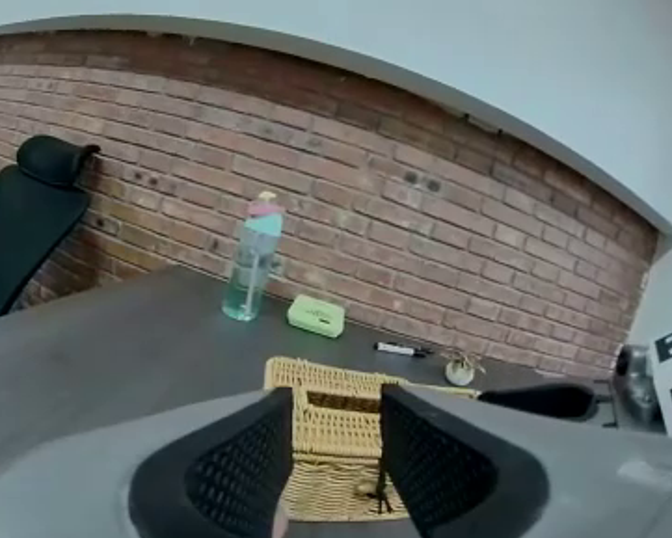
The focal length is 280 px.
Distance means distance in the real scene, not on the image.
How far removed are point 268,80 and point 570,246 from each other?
1.12 meters

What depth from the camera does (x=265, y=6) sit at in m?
0.55

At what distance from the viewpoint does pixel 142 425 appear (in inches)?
2.83

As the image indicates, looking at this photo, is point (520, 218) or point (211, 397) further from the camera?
point (520, 218)

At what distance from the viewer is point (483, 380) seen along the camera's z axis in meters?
0.64

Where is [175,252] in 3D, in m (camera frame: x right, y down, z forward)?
(-0.487, -0.046, 0.790)

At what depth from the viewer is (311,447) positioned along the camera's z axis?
0.639 feet

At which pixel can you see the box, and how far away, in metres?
(334, 417), 0.238 metres

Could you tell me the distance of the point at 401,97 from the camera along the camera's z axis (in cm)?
72.0

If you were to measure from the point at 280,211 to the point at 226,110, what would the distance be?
431mm

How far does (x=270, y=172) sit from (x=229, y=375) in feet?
1.85

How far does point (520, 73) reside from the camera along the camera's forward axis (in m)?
0.58

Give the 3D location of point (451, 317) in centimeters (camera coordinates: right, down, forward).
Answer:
(35.4, 15.2, 82.3)

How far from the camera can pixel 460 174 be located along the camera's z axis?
75.6cm

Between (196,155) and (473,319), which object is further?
(473,319)

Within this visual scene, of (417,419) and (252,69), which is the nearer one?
(417,419)

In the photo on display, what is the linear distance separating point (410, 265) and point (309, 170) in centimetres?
39.7

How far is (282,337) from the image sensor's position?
575 millimetres
